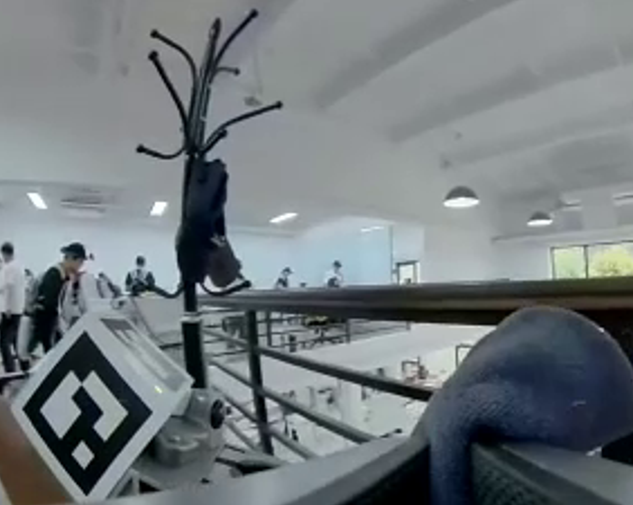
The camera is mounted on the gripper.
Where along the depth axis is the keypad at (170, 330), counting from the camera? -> Not in frame
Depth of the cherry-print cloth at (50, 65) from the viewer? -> Not in this picture
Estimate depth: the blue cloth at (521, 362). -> Approximately 0.1 metres
